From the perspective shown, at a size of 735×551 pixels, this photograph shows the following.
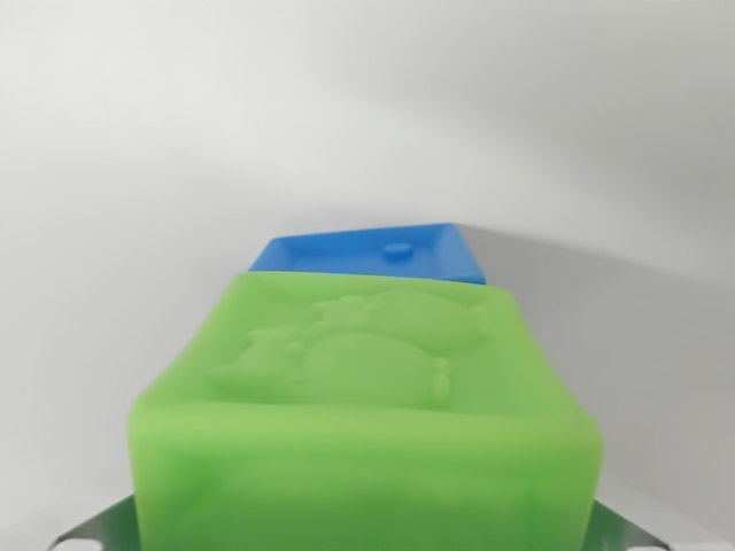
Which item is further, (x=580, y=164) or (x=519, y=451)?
(x=580, y=164)

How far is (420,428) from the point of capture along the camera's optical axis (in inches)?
2.89

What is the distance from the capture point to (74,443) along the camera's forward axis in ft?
0.616

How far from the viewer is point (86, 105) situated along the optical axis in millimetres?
159

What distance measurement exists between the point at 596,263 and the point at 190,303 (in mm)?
122

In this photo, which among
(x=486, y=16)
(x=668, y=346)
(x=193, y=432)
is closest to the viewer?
(x=193, y=432)

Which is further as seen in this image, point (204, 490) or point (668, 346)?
point (668, 346)

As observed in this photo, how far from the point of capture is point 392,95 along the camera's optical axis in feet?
0.522

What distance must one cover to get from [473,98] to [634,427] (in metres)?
0.116

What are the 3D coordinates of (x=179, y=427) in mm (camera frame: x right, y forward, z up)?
(-24, 73, -19)

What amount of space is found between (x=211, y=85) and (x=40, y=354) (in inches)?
3.85

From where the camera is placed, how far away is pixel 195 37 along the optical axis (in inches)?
6.09

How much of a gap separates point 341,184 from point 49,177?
0.082 metres

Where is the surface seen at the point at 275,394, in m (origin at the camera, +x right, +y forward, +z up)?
(-0.014, 0.077, -0.016)

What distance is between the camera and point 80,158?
0.163m

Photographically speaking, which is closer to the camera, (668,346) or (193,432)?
(193,432)

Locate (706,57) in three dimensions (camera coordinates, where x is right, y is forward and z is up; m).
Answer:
(0.088, 0.157, 0.059)

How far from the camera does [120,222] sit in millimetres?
168

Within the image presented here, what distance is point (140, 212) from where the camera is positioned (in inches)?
6.60

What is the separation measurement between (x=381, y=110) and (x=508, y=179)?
0.041 m

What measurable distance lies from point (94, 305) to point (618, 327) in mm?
158

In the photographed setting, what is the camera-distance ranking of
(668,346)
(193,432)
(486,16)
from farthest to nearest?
(668,346), (486,16), (193,432)

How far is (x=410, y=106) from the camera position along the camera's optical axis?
0.524 feet
